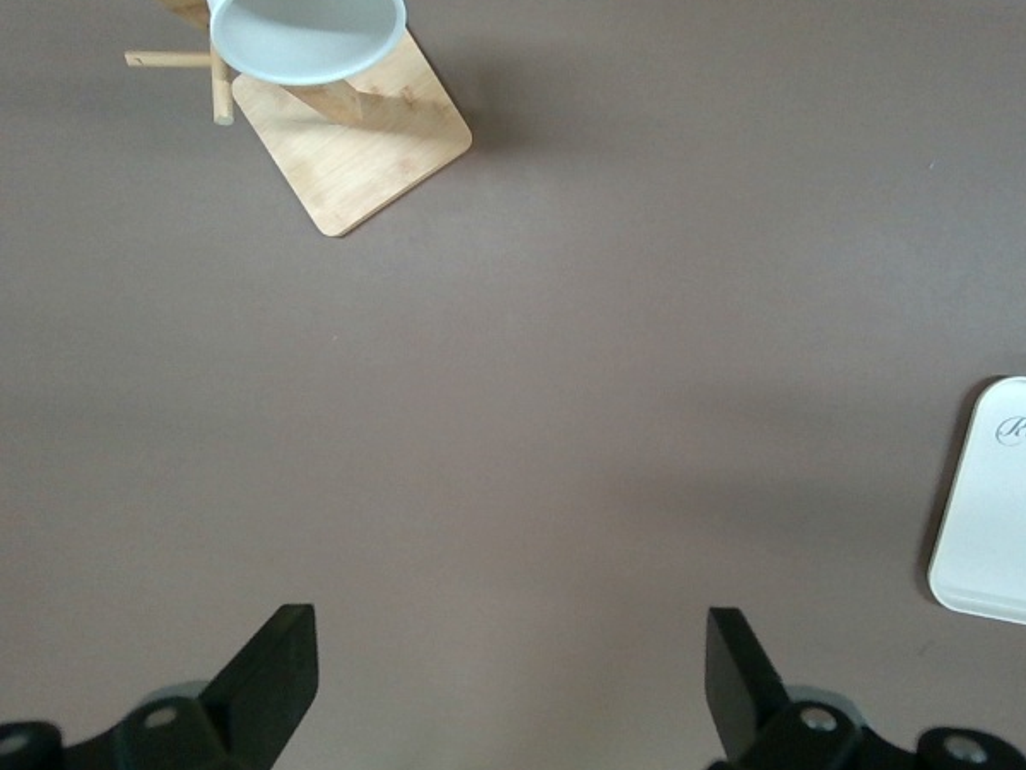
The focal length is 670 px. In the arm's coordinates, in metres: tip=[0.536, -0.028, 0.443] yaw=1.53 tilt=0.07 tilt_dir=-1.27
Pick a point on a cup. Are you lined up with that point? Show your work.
Cup: pixel (303, 24)
Where the gripper would land: (572, 406)
Gap right in the picture ≈ -0.121 m
Gap up in the picture ≈ 0.228 m
Picture right, in the arm's axes = (cos(yaw), sin(yaw)) = (cos(1.53), sin(1.53)) = (0.041, 0.999)
Picture up, in the arm's axes = (-sin(yaw), cos(yaw)) = (-0.999, 0.041)
Move = gap right · picture right + gap up · picture up = -0.121 · (0.041, 0.999) + 0.228 · (-0.999, 0.041) = (-0.233, -0.112) m
New position = tip + move = (0.536, -0.028) + (-0.233, -0.112) = (0.303, -0.140) m
Length of the move = √((-0.233)² + (-0.112)²) = 0.259 m
Lined up (within 0.02 m)? 0.259 ≥ 0.02, so no
